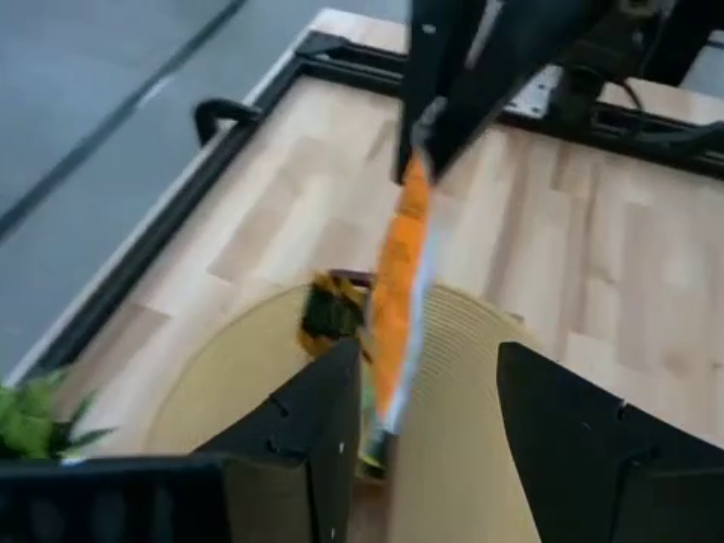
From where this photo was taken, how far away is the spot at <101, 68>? approximately 2148 millimetres
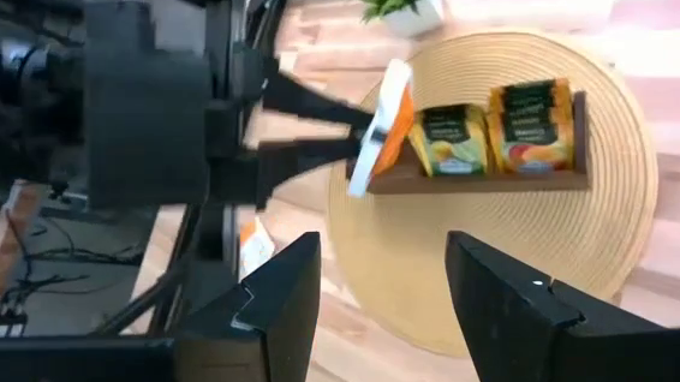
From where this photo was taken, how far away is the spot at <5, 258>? approximately 1299 millimetres
